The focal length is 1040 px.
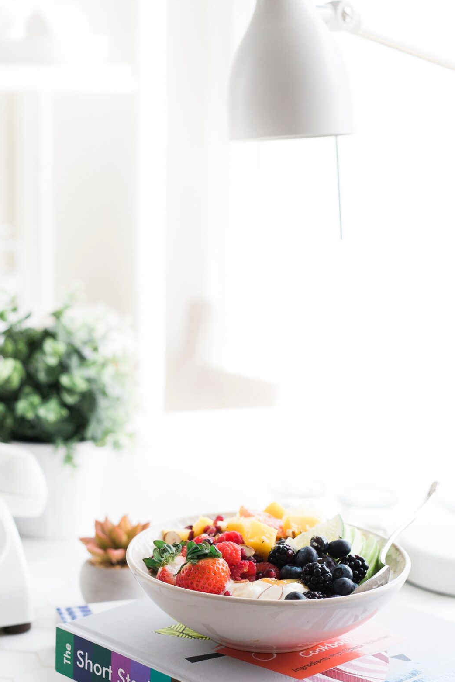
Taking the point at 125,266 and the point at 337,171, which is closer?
the point at 337,171

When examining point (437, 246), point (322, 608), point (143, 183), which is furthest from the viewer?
point (143, 183)

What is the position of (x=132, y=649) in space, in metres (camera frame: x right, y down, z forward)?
(-0.07, 0.24, 0.83)

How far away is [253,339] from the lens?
2.45 m

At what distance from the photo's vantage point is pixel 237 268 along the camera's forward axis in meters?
2.48

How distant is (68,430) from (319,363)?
0.96 metres

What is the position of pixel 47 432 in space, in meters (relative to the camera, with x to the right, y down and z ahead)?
(-0.23, 0.12, 1.31)

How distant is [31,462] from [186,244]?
1.49 m

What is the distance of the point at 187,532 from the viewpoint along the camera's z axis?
3.02 ft

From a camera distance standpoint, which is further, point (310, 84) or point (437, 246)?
point (437, 246)

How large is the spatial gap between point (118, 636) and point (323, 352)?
137 cm

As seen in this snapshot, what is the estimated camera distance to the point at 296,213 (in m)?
2.28

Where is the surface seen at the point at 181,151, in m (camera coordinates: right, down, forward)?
(-0.11, -0.47, 2.55)

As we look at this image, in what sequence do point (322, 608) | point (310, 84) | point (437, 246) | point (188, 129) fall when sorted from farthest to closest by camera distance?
point (188, 129) > point (437, 246) > point (310, 84) > point (322, 608)

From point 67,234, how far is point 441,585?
1.54 meters

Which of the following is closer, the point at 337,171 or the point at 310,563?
the point at 310,563

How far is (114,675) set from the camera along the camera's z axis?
2.71 feet

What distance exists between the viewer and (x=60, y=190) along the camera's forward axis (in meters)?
2.43

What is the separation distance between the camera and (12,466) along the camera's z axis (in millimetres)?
1136

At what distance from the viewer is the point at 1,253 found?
2.36 meters

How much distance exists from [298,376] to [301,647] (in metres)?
1.47

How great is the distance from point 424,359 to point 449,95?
1.55ft

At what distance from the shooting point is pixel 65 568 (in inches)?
47.9
